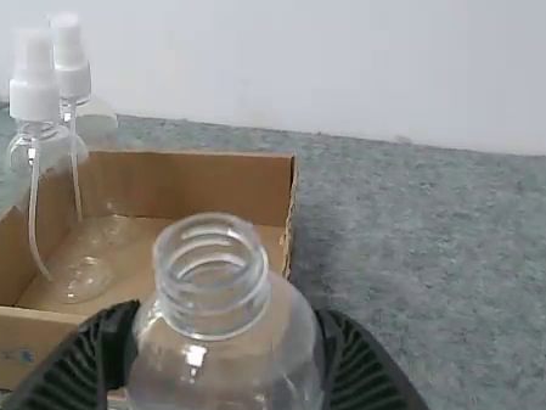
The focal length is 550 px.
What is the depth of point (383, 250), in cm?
34.4
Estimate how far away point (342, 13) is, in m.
0.422
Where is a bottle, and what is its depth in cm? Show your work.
Location: (224, 393)
Opposite edges: (137, 350), (322, 362)
Apparent span = sqrt((322 - 137)^2 + (362 - 350)^2) = 185 px
Physical span ≈ 3.8 cm
Depth = focal length * physical span / apparent span = 550 * 3.8 / 185 = 11.3 cm
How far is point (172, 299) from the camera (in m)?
0.108
